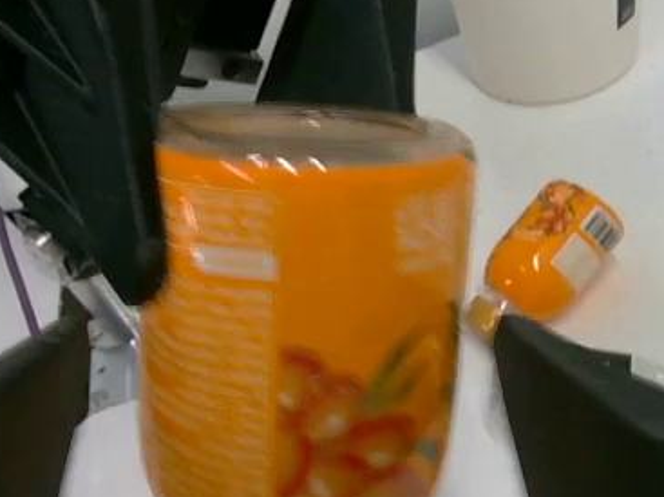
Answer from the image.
Using depth, how far is the spot at pixel (82, 376) from the spot at pixel (619, 190)? Roughly is fine.
515 millimeters.
Using depth, how far is the spot at pixel (11, 246) from the spot at pixel (518, 46)? Roughly is fine.
554 millimeters.
Using depth, how far is the spot at pixel (659, 351) from the spot at pixel (281, 371)? Roughly is fine.
414 millimeters.
Estimate depth: the spot at pixel (518, 46). Roughly is fine.
632 millimeters.
The spot at pixel (11, 246) vs the spot at pixel (619, 190): is the first one farther from the camera?
Yes.
ok so the spot at pixel (317, 96) and the spot at pixel (281, 371), which one is further away from the camera in this shot
The spot at pixel (317, 96).
